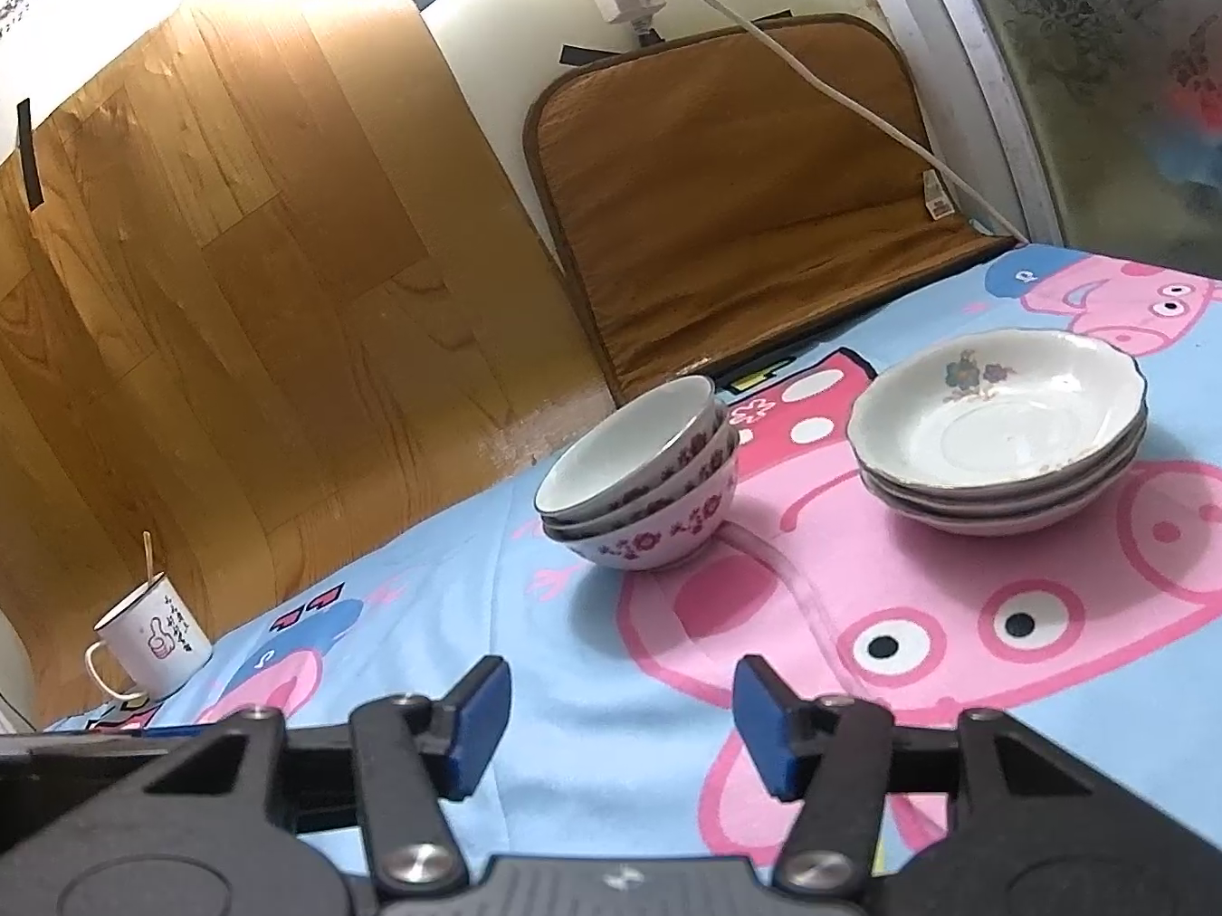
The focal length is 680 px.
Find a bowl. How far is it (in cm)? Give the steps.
Pixel: (634, 429)
Edges: (537, 510), (716, 397)
Apparent span = √((716 − 537)² + (510 − 397)²) = 212 px
Actual span ≈ 9.2 cm
Distance from the camera = focal length × actual span ÷ apparent span = 680 × 9.2 ÷ 212 = 29.5 cm
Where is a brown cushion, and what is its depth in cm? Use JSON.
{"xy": [725, 209], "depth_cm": 53.9}
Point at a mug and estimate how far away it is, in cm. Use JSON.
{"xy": [151, 634], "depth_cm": 47.2}
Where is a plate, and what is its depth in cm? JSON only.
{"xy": [1001, 409], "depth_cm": 23.9}
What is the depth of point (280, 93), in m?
0.448
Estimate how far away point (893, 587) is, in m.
0.217
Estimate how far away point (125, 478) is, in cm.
55.0
